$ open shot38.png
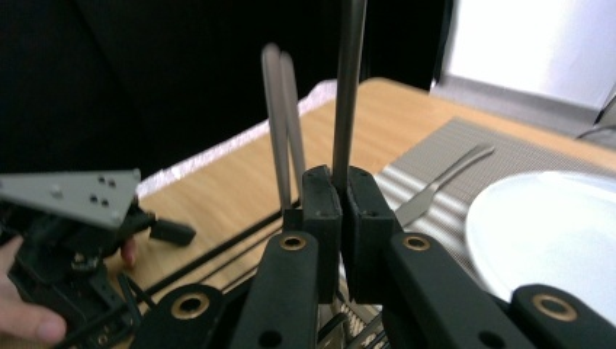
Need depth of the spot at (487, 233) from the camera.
By my estimate, the spot at (487, 233) is 0.284 metres from the camera.

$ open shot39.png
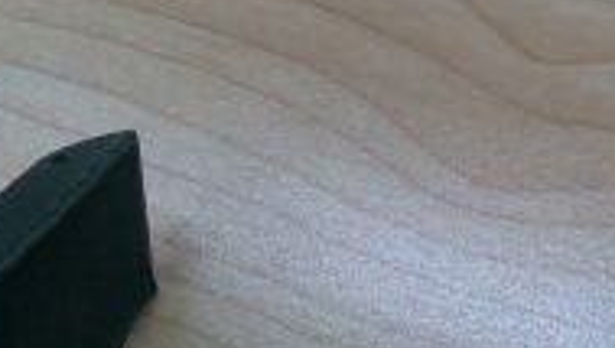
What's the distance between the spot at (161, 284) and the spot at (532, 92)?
The actual distance between the spot at (161, 284) and the spot at (532, 92) is close to 0.065 metres.

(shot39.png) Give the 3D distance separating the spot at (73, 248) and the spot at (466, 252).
The distance of the spot at (73, 248) from the spot at (466, 252) is about 0.056 metres.

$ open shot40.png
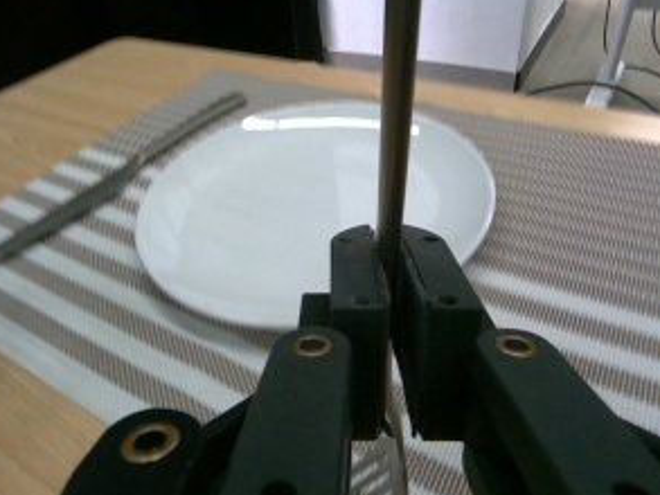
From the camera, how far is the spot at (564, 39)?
The camera sees the spot at (564, 39) at a depth of 1.909 metres.

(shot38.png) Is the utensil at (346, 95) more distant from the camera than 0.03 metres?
yep

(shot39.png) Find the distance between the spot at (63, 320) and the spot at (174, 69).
The straight-line distance between the spot at (63, 320) and the spot at (174, 69) is 0.057 metres.

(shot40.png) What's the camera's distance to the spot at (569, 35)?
Seen from the camera, the spot at (569, 35) lies at a depth of 1.926 metres.

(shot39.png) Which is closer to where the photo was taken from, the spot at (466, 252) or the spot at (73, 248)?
Depth-wise, of the spot at (466, 252) and the spot at (73, 248), the nearer is the spot at (73, 248).

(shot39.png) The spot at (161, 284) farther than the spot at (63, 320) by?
The camera's distance to the spot at (161, 284) is greater than its distance to the spot at (63, 320) by 0.035 metres.

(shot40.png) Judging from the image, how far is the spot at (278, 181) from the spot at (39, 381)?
The spot at (39, 381) lies at a distance from the spot at (278, 181) of about 0.168 metres.

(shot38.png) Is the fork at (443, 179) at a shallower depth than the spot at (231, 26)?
yep

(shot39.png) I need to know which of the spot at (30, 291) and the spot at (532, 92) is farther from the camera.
Comparing the spot at (532, 92) and the spot at (30, 291), the more distant object is the spot at (532, 92).

